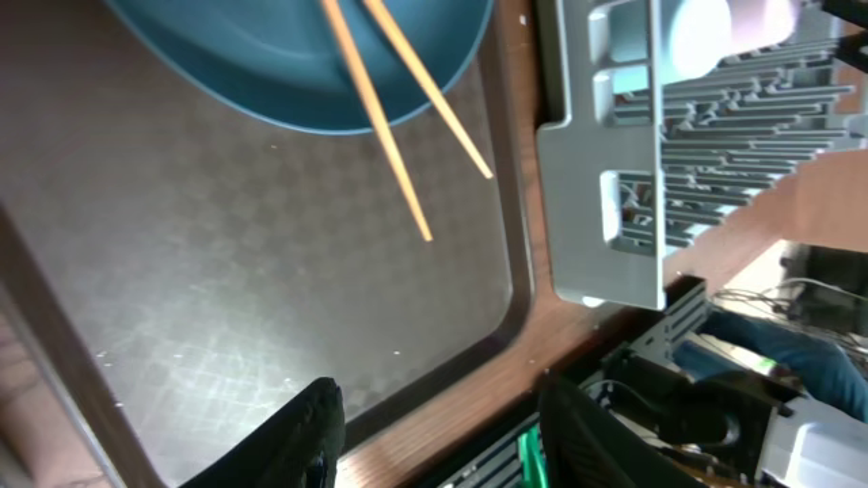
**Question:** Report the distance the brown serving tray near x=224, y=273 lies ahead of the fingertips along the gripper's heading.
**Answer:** Around 13.8 centimeters.

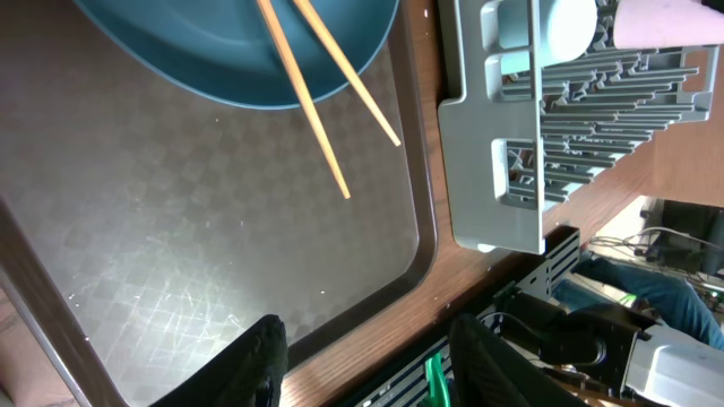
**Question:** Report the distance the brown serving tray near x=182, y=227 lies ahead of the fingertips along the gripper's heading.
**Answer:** Around 13.8 centimeters.

